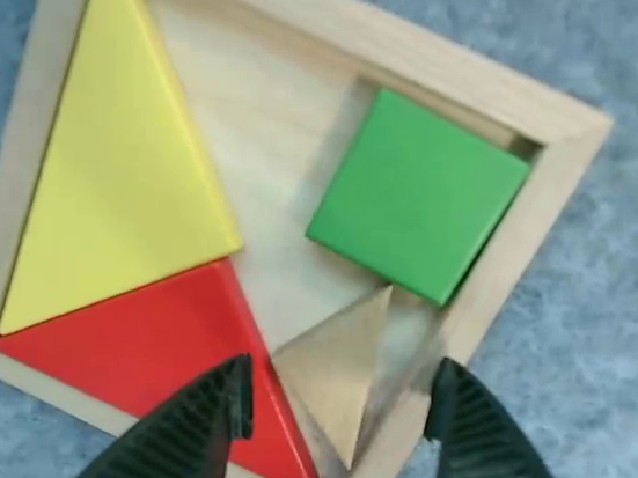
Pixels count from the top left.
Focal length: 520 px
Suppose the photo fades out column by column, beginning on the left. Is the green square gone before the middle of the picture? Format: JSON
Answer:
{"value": "no"}
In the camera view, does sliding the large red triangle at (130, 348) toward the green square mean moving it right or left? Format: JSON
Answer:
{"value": "right"}
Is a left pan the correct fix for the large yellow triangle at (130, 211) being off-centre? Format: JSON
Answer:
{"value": "yes"}
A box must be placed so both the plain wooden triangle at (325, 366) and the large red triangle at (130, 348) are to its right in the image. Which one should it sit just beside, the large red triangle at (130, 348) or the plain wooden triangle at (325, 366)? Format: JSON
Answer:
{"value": "the large red triangle"}
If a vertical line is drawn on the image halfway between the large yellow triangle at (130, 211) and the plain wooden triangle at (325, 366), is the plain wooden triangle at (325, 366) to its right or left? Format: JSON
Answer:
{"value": "right"}
